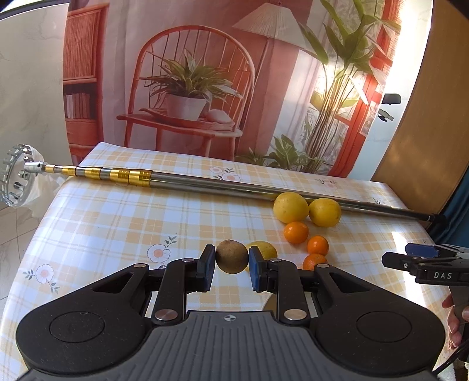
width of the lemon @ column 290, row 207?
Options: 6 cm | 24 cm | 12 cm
6 cm
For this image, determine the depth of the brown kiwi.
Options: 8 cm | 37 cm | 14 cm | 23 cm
14 cm
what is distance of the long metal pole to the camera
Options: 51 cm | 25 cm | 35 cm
35 cm
